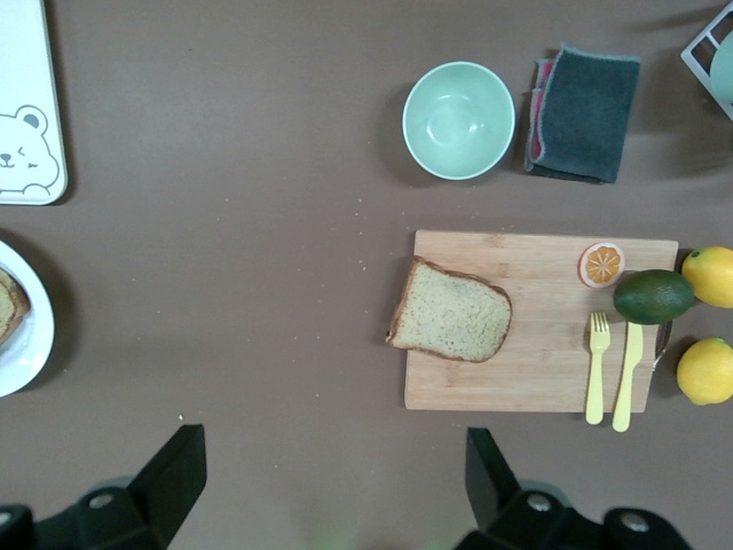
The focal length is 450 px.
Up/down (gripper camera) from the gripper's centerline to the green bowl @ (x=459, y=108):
Up.
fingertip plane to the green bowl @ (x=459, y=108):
36.1 cm.
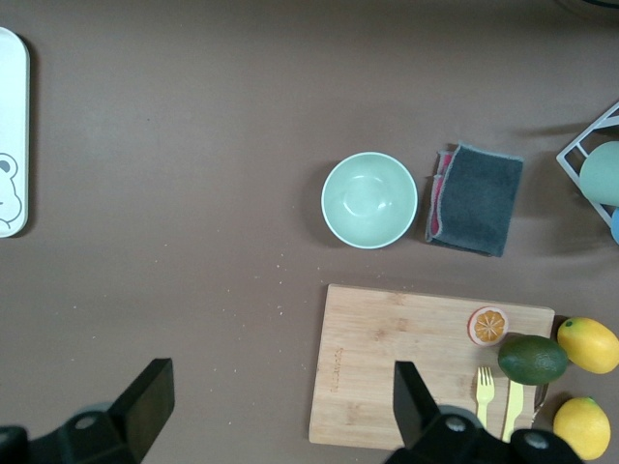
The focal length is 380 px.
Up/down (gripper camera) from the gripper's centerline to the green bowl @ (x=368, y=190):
Up.
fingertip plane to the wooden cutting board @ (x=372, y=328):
35.0 cm.
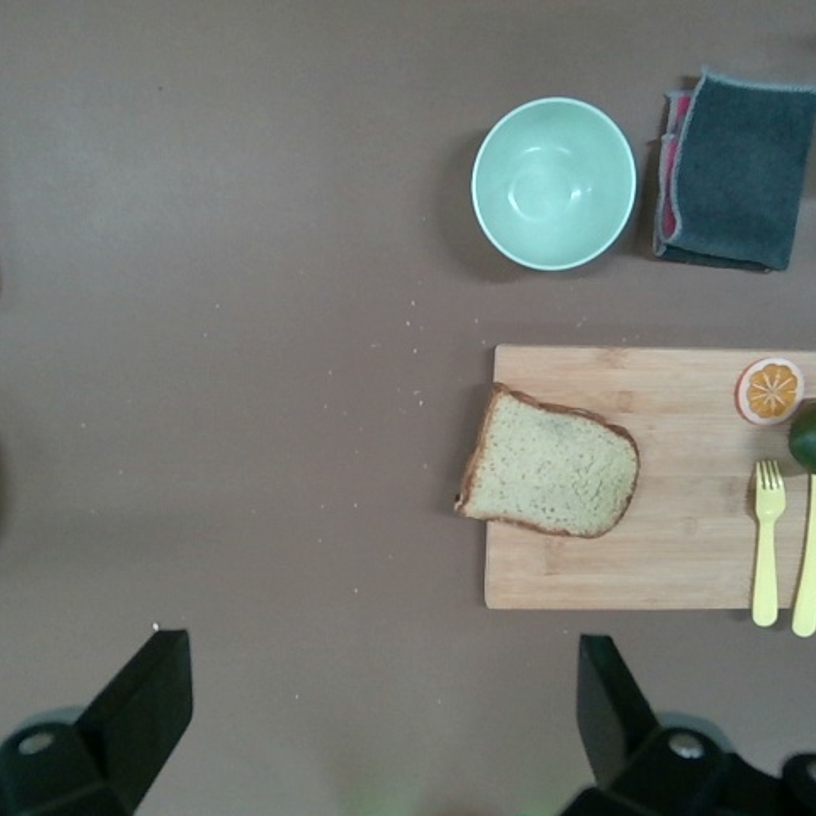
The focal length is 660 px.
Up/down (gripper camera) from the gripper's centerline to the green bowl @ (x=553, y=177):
Up.
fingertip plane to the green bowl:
37.1 cm.
